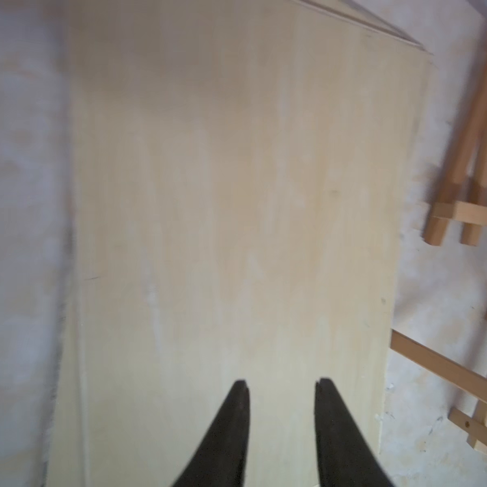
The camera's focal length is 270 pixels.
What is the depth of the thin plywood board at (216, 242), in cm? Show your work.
Physical span ≈ 30.0 cm
Opposite edges: (76, 242), (398, 242)
Span in the image = 398 - 76 = 322 px
Distance = focal length × physical span / span in the image = 270 × 30.0 / 322 = 25.2 cm
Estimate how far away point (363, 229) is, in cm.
28.9
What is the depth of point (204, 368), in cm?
24.4
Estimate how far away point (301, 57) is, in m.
0.241
